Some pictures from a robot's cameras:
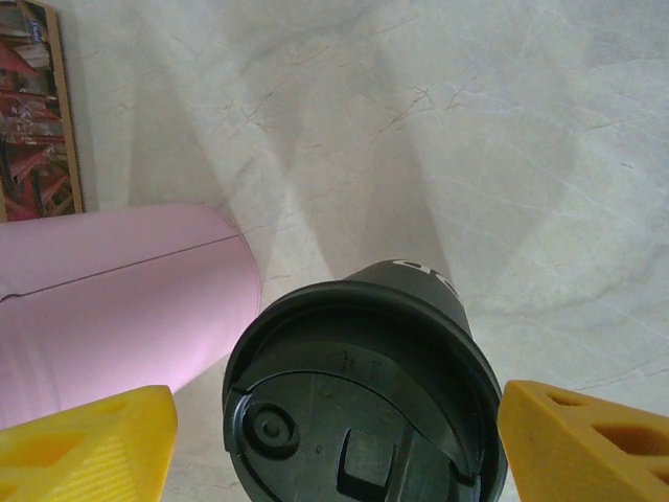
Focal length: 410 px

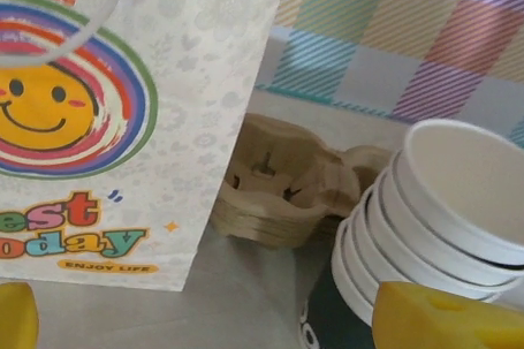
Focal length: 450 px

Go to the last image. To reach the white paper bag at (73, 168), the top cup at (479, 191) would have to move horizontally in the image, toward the left.
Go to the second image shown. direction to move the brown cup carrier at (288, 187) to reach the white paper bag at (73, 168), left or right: left
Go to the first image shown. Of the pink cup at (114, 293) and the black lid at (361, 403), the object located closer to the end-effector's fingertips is the black lid.
